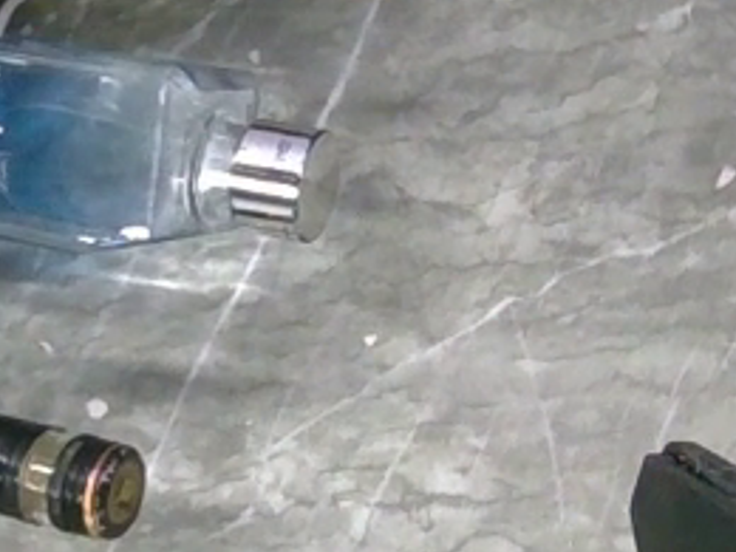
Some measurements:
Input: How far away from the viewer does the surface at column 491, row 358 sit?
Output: Looks like 37.8 centimetres.
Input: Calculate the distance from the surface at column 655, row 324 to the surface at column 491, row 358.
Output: Roughly 5.0 centimetres in a straight line.
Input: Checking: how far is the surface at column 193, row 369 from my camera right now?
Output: Roughly 40.5 centimetres from the viewpoint.
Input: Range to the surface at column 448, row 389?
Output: Estimated at 37.9 centimetres.
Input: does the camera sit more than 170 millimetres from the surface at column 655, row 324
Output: Yes
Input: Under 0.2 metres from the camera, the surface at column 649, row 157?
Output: No
